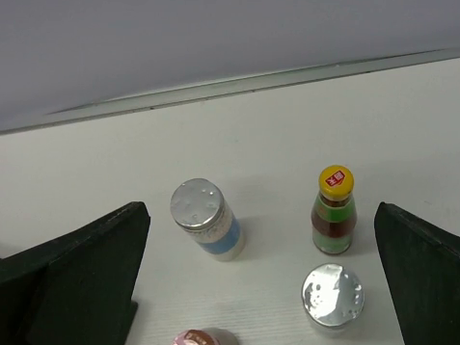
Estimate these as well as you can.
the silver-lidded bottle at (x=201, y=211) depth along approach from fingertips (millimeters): 140
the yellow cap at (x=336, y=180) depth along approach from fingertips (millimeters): 135
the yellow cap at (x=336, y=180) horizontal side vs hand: right
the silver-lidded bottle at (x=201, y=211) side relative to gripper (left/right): left
